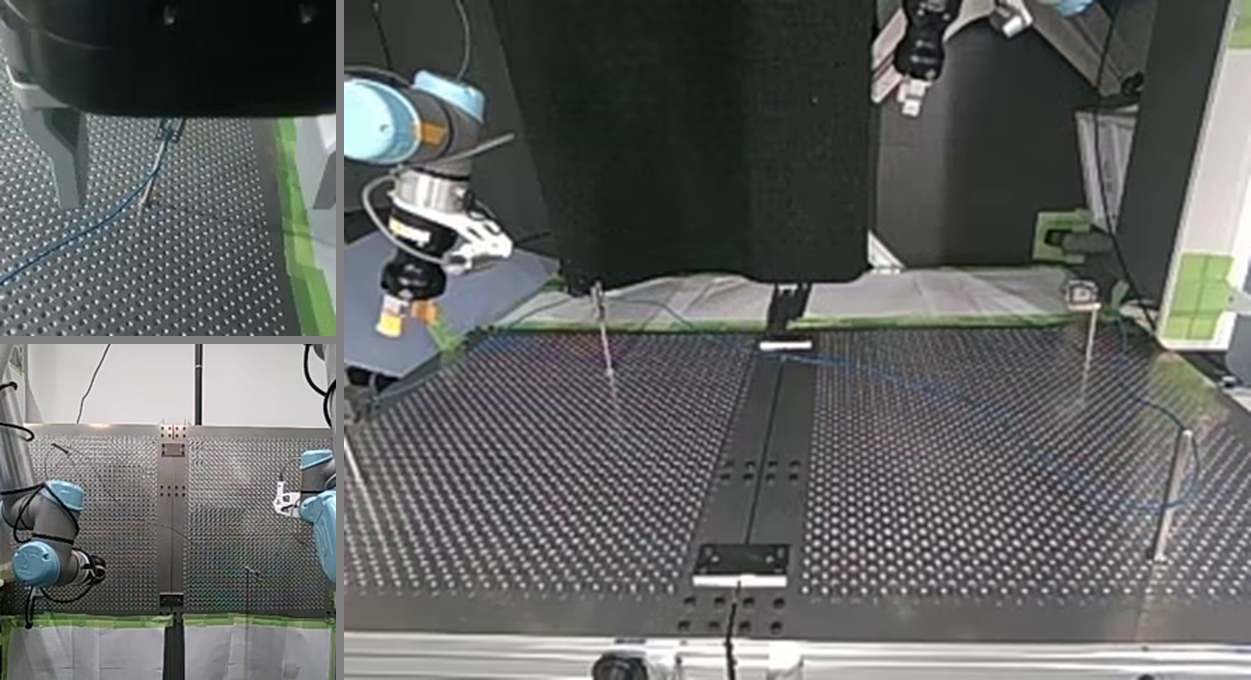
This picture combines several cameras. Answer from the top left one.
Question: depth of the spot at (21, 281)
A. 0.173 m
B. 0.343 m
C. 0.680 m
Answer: C

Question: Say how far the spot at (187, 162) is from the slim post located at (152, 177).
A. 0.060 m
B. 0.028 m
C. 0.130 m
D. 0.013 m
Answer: C

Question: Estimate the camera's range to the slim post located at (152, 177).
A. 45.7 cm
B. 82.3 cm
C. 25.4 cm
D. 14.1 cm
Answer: B

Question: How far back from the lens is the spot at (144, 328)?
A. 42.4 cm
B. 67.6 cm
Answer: B

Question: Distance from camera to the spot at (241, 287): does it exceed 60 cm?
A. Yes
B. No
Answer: A

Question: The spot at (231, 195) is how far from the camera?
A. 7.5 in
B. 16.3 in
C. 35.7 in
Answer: C

